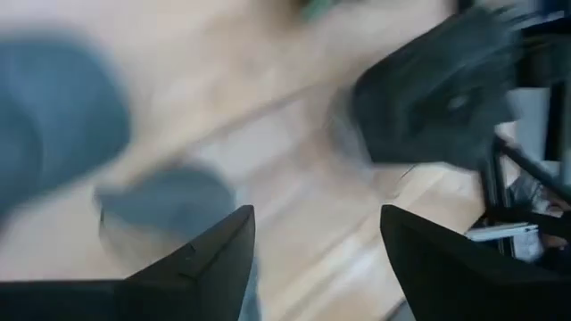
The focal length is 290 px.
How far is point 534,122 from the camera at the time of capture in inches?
31.28

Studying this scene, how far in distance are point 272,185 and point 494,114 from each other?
32.3 centimetres

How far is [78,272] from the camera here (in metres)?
0.300

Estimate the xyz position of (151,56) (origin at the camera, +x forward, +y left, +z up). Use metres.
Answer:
(0.308, 0.147, 0.115)

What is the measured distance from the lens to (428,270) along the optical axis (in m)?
0.076

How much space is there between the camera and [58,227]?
287 mm

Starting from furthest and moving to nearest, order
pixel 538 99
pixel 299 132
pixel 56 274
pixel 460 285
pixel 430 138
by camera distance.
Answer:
1. pixel 538 99
2. pixel 299 132
3. pixel 430 138
4. pixel 56 274
5. pixel 460 285

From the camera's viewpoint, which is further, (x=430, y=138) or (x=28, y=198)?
(x=430, y=138)

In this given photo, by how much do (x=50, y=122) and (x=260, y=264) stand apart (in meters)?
0.295

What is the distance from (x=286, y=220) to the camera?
0.425m

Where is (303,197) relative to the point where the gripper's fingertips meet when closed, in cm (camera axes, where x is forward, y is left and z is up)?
(32.6, -1.4, -3.2)

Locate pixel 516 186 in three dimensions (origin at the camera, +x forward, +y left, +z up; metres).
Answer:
(0.759, -0.606, -0.061)

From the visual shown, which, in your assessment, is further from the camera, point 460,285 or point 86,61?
point 86,61

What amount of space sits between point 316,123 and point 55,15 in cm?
31.4

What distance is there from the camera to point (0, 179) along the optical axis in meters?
0.223

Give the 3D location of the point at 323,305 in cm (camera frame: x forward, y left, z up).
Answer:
(48.4, -6.0, -23.9)

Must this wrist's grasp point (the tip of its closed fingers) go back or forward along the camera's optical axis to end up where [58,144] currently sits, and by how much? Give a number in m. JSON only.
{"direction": "forward", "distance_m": 0.134}

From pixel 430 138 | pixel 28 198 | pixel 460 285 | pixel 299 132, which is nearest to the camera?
pixel 460 285

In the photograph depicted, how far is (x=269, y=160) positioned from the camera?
39.8cm

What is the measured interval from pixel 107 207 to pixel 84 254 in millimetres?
54

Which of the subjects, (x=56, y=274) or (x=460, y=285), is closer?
(x=460, y=285)

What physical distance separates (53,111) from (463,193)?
0.744 m

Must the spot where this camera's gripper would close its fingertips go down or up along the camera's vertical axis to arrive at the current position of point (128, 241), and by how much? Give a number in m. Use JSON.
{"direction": "down", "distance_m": 0.068}

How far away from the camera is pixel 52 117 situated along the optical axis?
0.776 feet

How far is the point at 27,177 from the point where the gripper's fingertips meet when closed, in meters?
0.258

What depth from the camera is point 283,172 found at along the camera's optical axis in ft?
1.350

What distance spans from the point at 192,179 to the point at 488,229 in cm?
68.9
